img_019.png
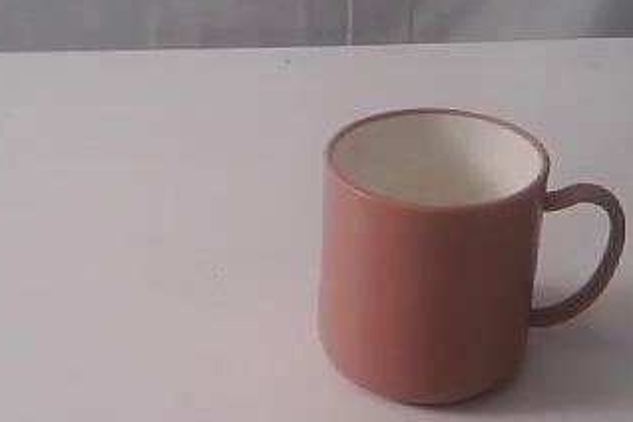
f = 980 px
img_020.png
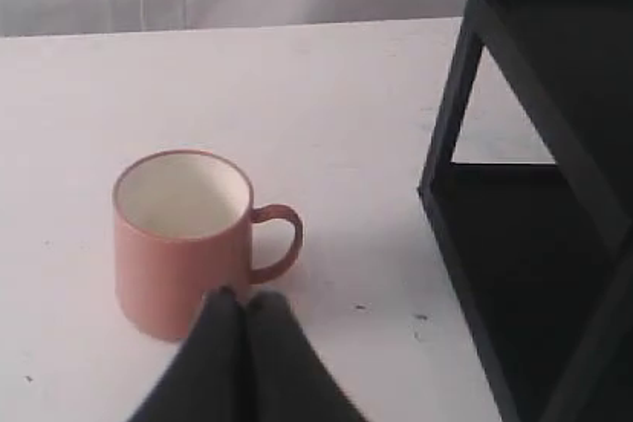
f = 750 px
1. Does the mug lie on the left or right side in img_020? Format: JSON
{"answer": "left"}
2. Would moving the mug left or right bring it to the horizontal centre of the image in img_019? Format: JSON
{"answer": "left"}
